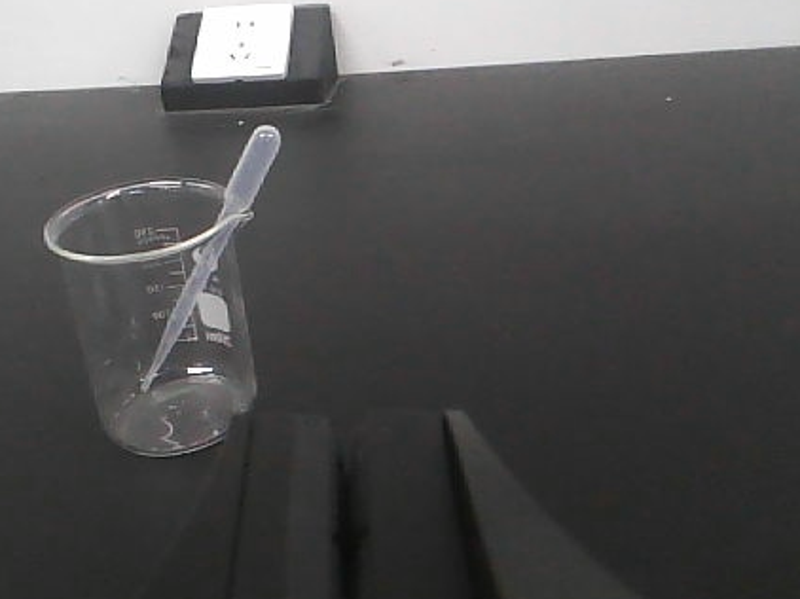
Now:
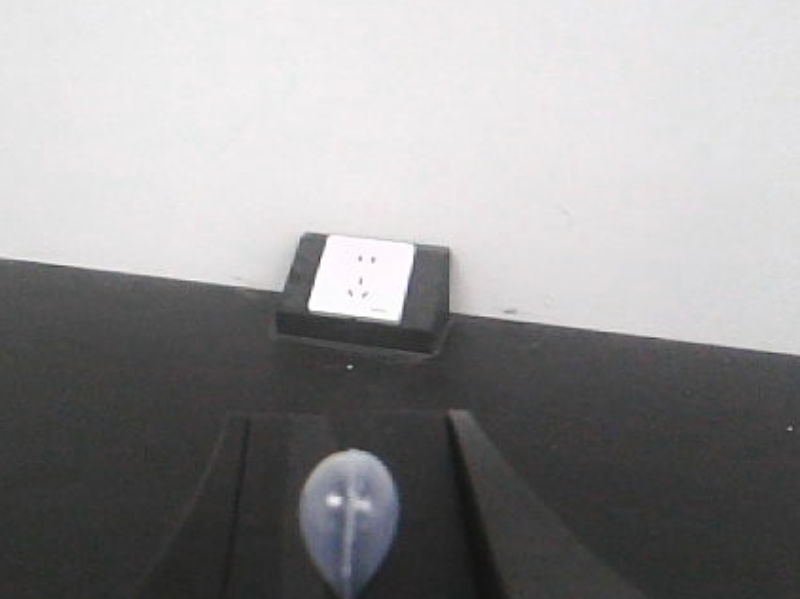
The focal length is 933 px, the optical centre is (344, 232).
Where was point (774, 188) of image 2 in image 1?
out of view
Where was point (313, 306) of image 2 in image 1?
[196, 74]
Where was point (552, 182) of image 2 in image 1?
out of view
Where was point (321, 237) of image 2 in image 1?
[197, 15]
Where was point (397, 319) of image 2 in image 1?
[282, 72]
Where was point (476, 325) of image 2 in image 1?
[366, 80]
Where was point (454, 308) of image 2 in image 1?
[342, 68]
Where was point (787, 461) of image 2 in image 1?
[668, 119]
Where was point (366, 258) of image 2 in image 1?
[245, 23]
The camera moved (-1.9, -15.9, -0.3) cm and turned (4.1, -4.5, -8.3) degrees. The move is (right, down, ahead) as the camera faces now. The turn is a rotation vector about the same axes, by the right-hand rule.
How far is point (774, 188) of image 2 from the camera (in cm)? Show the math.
Same point in image 1: out of view, so can't triangulate
Depth by eye ≈ 78.4 cm
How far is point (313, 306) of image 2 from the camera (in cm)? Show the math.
Same point in image 1: (196, 74)
Lens distortion: small
Corrected for the turn = (196, 74) rotated by (-4.1, 4.5, 8.3) degrees = (290, 129)
Disparity in y = 129 - 306 = -177 px
Pixels from centre = 129 - 232 = -103 px
Depth = (focal length * move down - pixels from centre * move ahead) / disparity = (933 * (-15.9) - (-103) * (-0.3)) / (-177) = (-14834.7 - 30.9) / (-177) = -14865.6 / (-177) = 84.0 cm
